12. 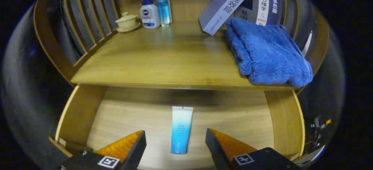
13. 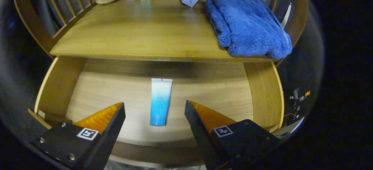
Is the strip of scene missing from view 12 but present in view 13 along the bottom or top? bottom
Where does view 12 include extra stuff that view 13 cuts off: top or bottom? top
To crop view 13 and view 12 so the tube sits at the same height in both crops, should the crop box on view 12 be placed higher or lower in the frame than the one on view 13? lower
